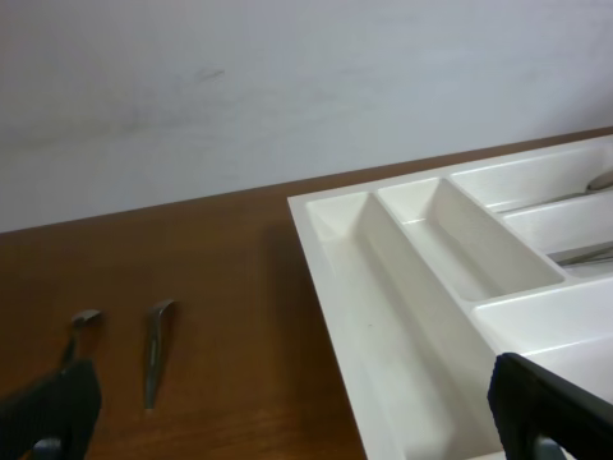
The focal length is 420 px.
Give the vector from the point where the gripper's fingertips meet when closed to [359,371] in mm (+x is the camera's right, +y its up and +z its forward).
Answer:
(34, -50, 152)

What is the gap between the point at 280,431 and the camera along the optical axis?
0.875 feet

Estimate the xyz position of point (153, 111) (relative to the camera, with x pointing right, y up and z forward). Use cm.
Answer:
(-20.1, 15.5, 54.0)

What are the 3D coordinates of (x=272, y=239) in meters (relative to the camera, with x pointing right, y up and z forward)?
(-0.039, -0.011, 0.475)

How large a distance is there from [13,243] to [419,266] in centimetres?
53.5

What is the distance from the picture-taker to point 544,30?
1.869ft

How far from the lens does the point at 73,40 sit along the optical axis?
0.491 metres

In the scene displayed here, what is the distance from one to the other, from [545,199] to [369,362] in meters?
0.318

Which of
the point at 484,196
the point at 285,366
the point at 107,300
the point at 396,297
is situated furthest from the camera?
the point at 484,196

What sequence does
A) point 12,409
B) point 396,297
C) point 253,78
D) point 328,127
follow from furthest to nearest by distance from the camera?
point 328,127 → point 253,78 → point 396,297 → point 12,409

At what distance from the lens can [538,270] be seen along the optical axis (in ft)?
1.020

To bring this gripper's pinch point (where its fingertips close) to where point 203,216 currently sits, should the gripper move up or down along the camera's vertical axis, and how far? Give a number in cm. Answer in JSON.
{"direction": "up", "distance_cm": 5.2}

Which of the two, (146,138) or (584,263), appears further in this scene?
(146,138)

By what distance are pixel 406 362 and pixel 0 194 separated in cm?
57.5

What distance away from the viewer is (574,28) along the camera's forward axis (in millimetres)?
575

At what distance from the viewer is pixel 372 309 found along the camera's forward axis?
35.6cm

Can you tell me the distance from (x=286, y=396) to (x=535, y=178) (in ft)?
1.221

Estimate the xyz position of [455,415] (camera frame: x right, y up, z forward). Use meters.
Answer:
(0.094, -0.118, 0.263)

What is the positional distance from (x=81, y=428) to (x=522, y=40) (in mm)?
668

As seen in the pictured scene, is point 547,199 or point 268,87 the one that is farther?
point 268,87

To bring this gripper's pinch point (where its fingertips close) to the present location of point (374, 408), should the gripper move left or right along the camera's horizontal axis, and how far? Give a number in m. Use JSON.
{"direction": "right", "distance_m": 0.040}

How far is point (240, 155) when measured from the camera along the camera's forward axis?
1.914 feet

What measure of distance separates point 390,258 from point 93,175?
422mm

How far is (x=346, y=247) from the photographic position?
44.5 centimetres

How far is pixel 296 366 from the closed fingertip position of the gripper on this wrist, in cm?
22.7

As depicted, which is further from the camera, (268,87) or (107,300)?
(268,87)

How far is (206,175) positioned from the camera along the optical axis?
0.589 m
